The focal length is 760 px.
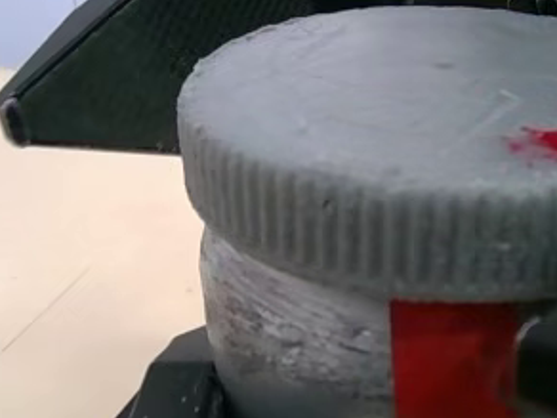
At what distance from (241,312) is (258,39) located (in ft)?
0.10

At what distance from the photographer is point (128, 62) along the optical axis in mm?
98

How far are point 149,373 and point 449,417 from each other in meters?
0.03

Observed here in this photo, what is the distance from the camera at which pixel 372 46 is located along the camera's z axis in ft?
0.26

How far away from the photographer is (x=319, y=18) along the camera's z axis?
0.281 ft

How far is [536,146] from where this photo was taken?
0.06 meters

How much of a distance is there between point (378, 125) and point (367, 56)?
0.02 m

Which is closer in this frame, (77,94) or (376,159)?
(376,159)

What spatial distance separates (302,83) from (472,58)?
0.02 m

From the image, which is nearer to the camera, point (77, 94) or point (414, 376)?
point (414, 376)

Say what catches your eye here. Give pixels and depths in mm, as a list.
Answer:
- lid (439, 149): 58 mm

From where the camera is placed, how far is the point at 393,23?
3.32 inches

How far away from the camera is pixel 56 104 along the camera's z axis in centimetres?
9.4

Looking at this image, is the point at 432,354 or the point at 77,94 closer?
the point at 432,354

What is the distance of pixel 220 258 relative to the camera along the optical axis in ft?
0.22

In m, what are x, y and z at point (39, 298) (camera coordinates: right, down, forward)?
(-0.107, 0.041, 0.346)

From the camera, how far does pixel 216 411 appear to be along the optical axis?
0.07 metres

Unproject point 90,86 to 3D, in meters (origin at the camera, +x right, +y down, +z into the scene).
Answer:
(-0.023, -0.015, 0.096)
